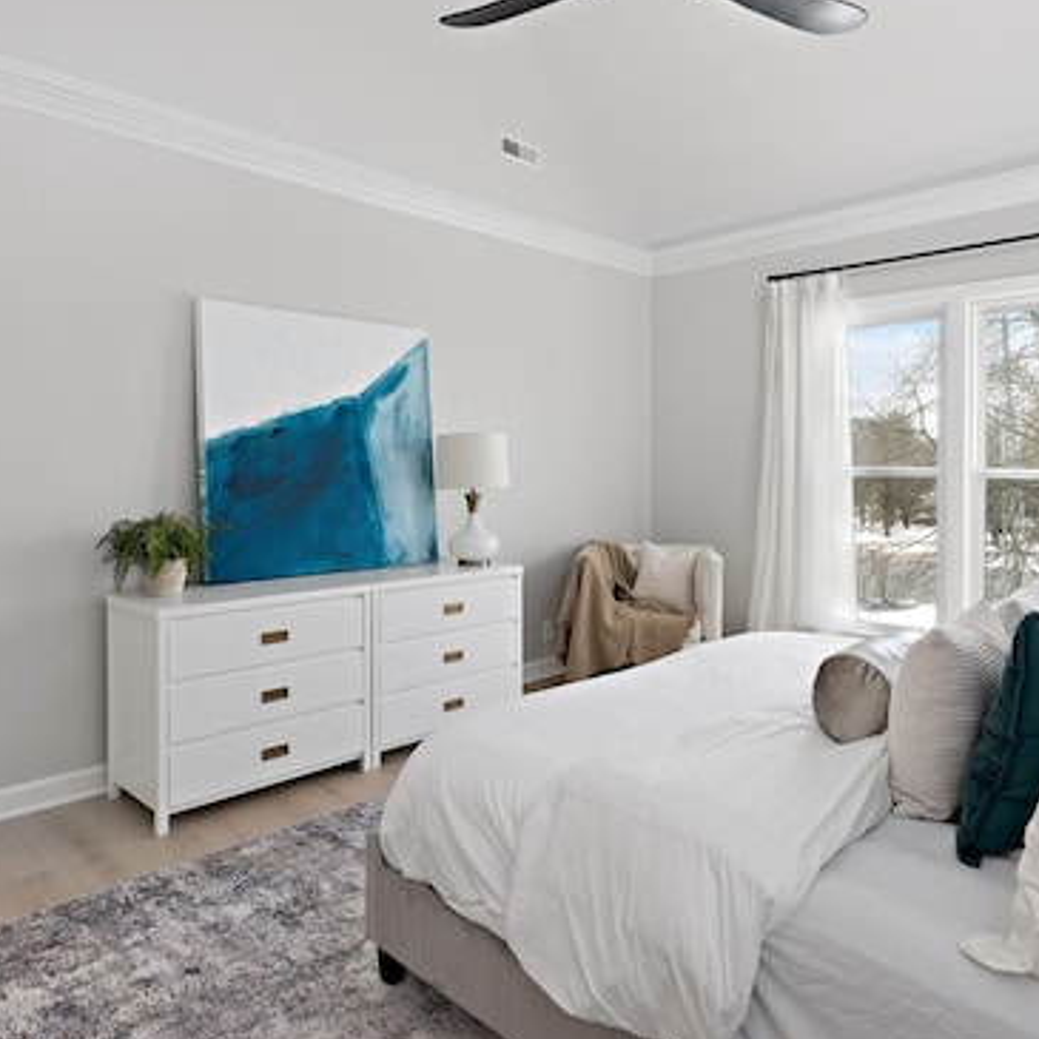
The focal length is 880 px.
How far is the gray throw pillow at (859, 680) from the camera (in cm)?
189.3
